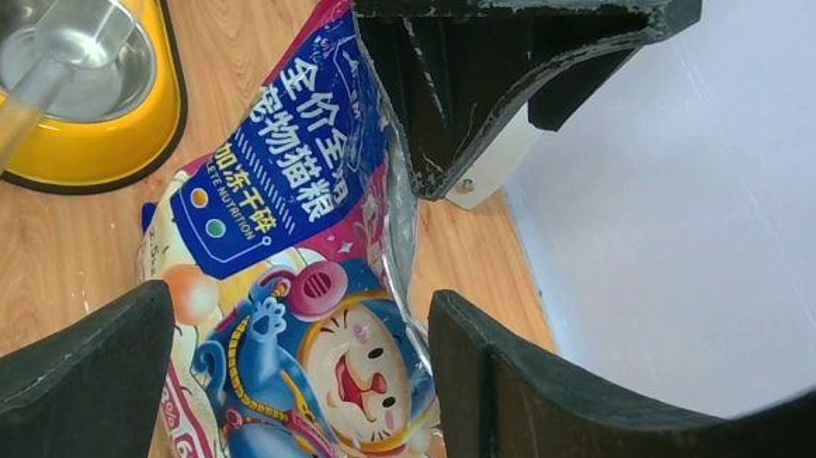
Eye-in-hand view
> Determine how far the end effector tips are from the cat food bag at pixel (301, 412).
The gap is 177 mm.
